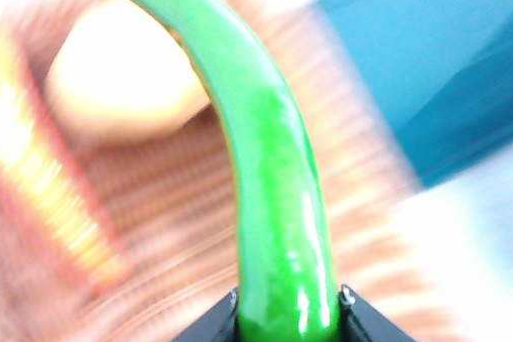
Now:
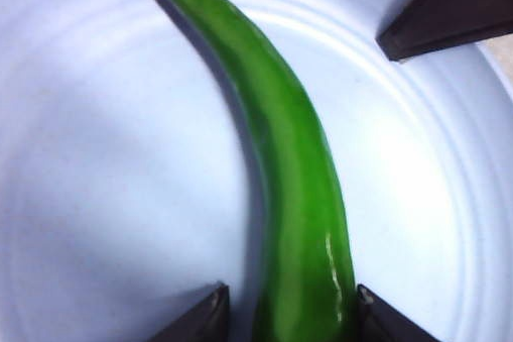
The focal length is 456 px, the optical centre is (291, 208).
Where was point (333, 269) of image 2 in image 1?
moved
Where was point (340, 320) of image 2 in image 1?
moved
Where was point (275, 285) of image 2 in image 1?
moved
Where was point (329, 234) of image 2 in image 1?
moved
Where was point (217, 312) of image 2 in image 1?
on the gripper
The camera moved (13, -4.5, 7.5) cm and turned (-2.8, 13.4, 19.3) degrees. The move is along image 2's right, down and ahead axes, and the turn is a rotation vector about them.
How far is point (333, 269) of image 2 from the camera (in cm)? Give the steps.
Match in image 1: it moved, so can't triangulate
Depth ~ 12.4 cm
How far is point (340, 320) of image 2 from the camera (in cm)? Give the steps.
Match in image 1: it moved, so can't triangulate
Depth ~ 12.0 cm
